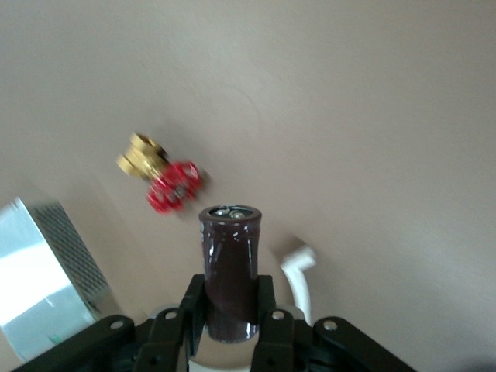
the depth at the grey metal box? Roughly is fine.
~28 centimetres
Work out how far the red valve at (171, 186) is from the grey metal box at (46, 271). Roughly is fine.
~15 centimetres
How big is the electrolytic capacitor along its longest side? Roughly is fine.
~7 centimetres
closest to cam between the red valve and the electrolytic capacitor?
the electrolytic capacitor
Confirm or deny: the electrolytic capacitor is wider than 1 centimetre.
yes
